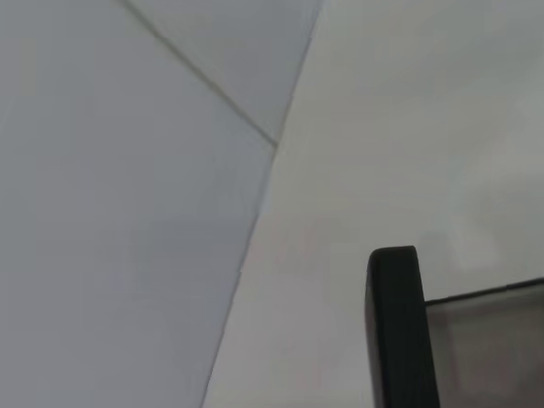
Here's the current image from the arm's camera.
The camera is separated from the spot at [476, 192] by 362 millimeters.
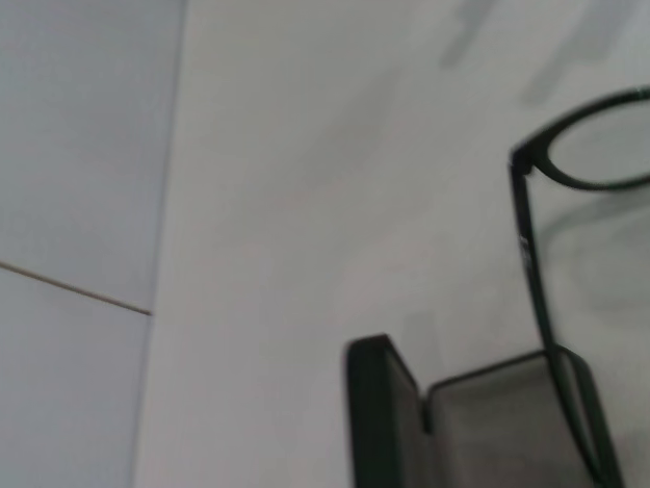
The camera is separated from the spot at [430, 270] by 296 millimeters.
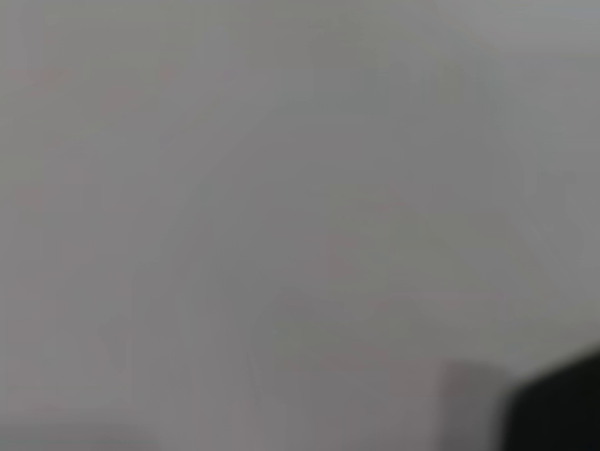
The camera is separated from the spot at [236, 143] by 278 millimeters.
